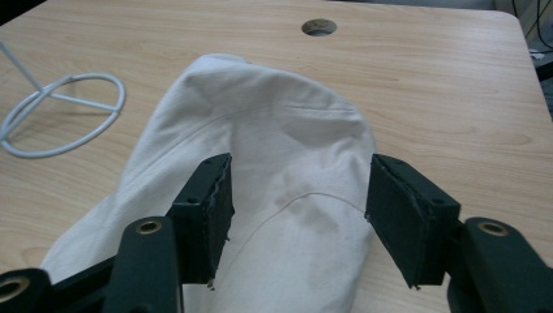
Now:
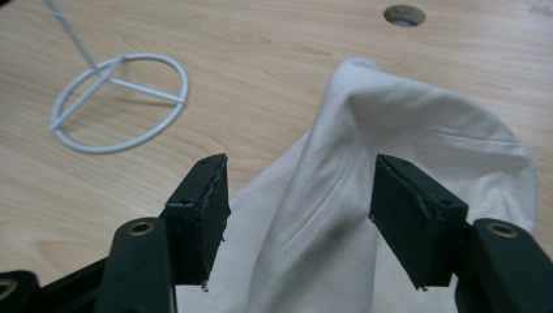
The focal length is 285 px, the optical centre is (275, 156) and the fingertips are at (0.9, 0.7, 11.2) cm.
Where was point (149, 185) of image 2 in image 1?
[79, 180]
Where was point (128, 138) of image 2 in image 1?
[66, 143]
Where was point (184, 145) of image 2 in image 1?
[115, 145]
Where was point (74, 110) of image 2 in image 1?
[18, 123]
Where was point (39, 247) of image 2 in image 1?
out of view
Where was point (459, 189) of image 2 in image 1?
[321, 154]
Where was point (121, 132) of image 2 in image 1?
[61, 139]
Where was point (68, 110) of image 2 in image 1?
[12, 123]
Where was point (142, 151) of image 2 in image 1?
[77, 153]
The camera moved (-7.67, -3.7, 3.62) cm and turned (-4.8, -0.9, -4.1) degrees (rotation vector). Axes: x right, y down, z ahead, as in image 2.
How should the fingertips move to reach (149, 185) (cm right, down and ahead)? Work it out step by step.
In image 1: (79, 180)
Lens distortion: small
Without the rotation = (79, 180) rotated by (4.8, 0.9, 4.1) degrees = (85, 142)
Shift in x = 85 - 149 = -64 px
Pixels from centre = 85 - 275 = -190 px
Depth = (focal length · move right - pixels from centre · move ahead) / shift = (285 · (-7.67) - (-190) · 3.62) / (-64) = (-2185.95 - (-687.8)) / (-64) = -1498.15 / (-64) = 23.4 cm
Right of the camera ≈ -10.5 cm
Down from the camera ≈ 2.5 cm
Offset = (right, down, depth) - fingertips = (-10.5, 2.5, 23.4) - (0.9, 0.7, 11.2) = (-11.4, 1.8, 12.2) cm
Would the fingertips close on that exact spot? no
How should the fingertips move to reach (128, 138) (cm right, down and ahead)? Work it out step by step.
In image 1: (66, 143)
Lens distortion: small
Without the rotation = (66, 143) rotated by (4.8, 0.9, 4.1) degrees = (73, 104)
Shift in x = 73 - 128 = -55 px
Pixels from centre = 73 - 275 = -202 px
Depth = (focal length · move right - pixels from centre · move ahead) / shift = (285 · (-7.67) - (-202) · 3.62) / (-55) = (-2185.95 - (-731.24)) / (-55) = -1454.71 / (-55) = 26.4 cm
Right of the camera ≈ -13.7 cm
Down from the camera ≈ -1.6 cm
Offset = (right, down, depth) - fingertips = (-13.7, -1.6, 26.4) - (0.9, 0.7, 11.2) = (-14.6, -2.3, 15.2) cm
Would the fingertips close on that exact spot? no
